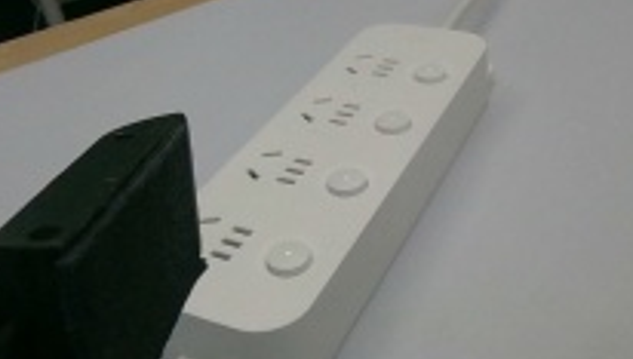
Is point 201,115 less than 90 centimetres from the camera? Write 1 for yes and 0 for no.
Answer: 1
Say the depth of point 152,136. Use a full sentence.
Answer: The z-distance from the camera to point 152,136 is 10.4 centimetres.
closer to camera: point 185,323 or point 348,127? Use a full sentence.
Answer: Depth-wise, of point 185,323 and point 348,127, the nearer is point 185,323.
need distance point 348,127 to point 201,115
Use a full sentence.
Answer: The segment joining point 348,127 and point 201,115 has a length of 11.3 centimetres.
Point 591,59: less than 50 centimetres from camera? Write 1 for yes and 0 for no.
Answer: 1
